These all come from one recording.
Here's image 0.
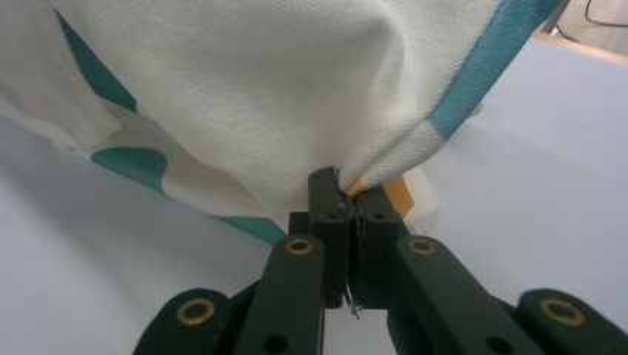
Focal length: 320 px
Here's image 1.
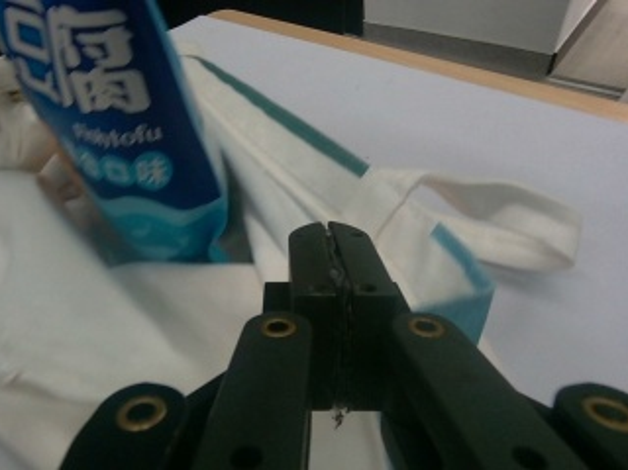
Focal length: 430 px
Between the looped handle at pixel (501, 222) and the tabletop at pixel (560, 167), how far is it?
Looks like 4.1 inches.
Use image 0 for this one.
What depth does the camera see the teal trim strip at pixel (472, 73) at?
About 3.1 inches.
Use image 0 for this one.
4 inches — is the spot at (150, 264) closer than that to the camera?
No.
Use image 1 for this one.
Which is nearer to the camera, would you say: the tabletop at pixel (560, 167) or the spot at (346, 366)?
Looks like the spot at (346, 366).
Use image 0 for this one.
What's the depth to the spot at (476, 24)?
Roughly 3.0 inches.
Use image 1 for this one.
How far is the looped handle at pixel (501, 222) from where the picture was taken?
That's 8.8 inches.
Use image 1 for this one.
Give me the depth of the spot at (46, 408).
It's 7.4 inches away.
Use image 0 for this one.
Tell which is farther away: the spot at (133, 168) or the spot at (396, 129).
The farther one is the spot at (133, 168).
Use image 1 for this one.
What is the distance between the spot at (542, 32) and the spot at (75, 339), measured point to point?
approx 66.7 inches
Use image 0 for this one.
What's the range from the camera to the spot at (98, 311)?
Roughly 6.4 inches from the viewpoint.
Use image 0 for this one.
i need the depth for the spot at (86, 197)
Estimated at 8.1 inches.
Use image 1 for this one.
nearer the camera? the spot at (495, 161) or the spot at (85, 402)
It's the spot at (85, 402).
